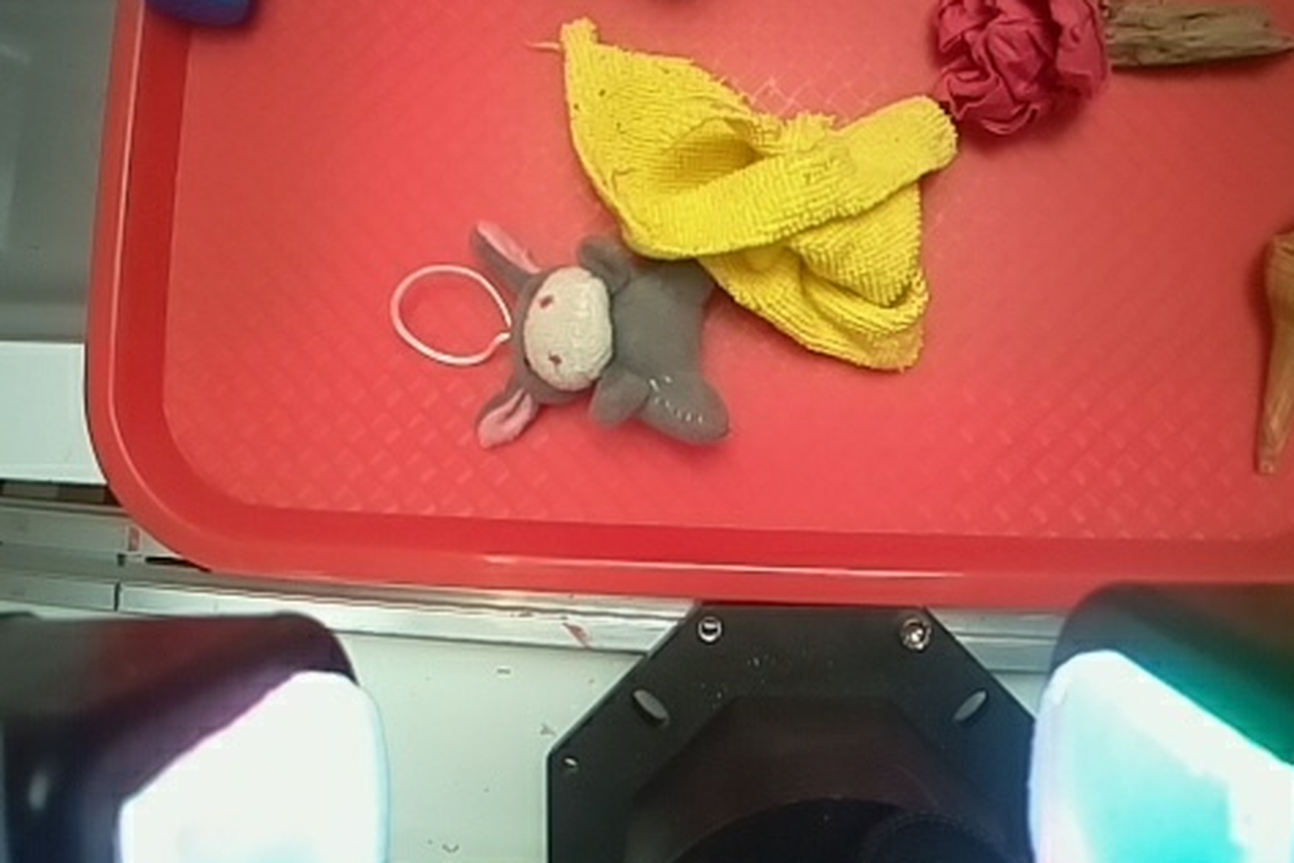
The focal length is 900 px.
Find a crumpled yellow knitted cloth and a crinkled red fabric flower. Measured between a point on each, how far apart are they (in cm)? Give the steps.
Crumpled yellow knitted cloth: pixel (765, 197), depth ≈ 24.1 cm
Crinkled red fabric flower: pixel (1022, 39), depth ≈ 25.5 cm
Gap in the image plane ≈ 9.0 cm
Depth gap = 25.5 − 24.1 = 1.4 cm
Total distance = √(gap in the image plane² + depth gap²) = √(9.0² + 1.4²) = 9.1 cm
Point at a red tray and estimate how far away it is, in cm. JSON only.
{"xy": [752, 473], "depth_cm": 28.5}
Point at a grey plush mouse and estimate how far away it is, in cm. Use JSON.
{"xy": [588, 340], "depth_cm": 25.2}
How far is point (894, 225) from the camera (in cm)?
25.4
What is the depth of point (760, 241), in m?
0.242
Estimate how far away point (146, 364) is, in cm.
28.6
